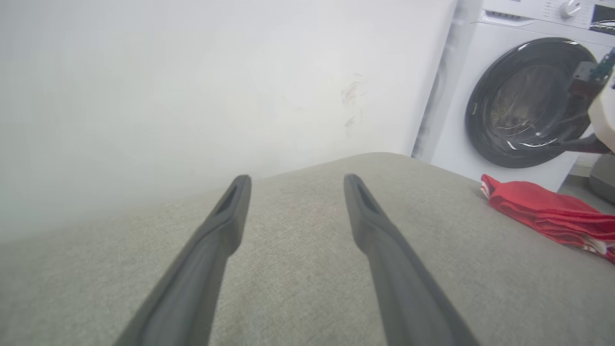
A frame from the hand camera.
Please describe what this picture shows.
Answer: The picture shows two dark gripper fingers extended over a grey surface beside a white wall, with red fabric and a white front-loading machine with a dark round door on the right.
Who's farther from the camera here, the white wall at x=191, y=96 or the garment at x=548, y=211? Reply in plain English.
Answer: It's the white wall.
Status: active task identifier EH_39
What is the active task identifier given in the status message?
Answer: It is EH_39.
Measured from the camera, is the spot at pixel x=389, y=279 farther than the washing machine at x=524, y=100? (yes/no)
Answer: no
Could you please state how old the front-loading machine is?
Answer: The age of the machine cannot be determined from the photo.
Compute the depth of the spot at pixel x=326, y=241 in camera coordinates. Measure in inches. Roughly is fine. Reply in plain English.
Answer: I'd say 10 inches.
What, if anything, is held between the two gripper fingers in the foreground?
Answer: The gripper is not holding anything between its fingers.
